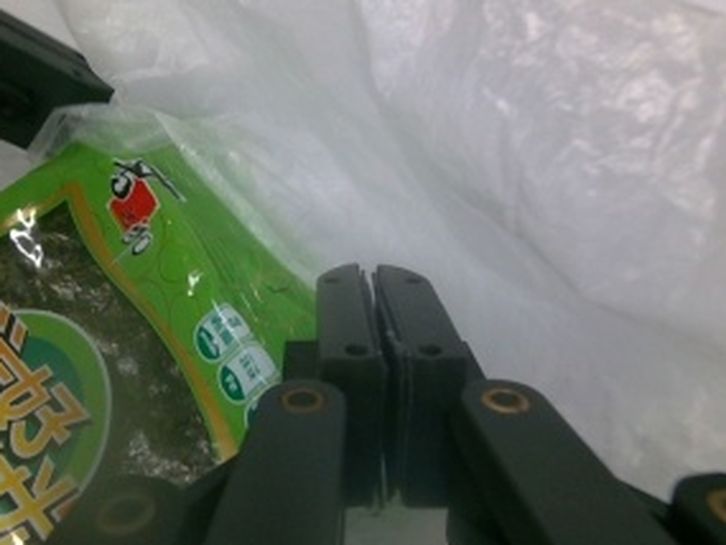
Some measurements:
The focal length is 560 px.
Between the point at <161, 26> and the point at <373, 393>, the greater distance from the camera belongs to the point at <161, 26>.
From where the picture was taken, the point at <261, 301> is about 10.0 centimeters away.
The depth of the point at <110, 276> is 10.4 centimeters.
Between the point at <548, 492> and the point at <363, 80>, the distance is 13.1 centimeters.
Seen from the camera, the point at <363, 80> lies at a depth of 15.9 centimeters.
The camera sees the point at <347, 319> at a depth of 8.2 centimeters.
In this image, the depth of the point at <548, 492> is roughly 5.4 centimeters.
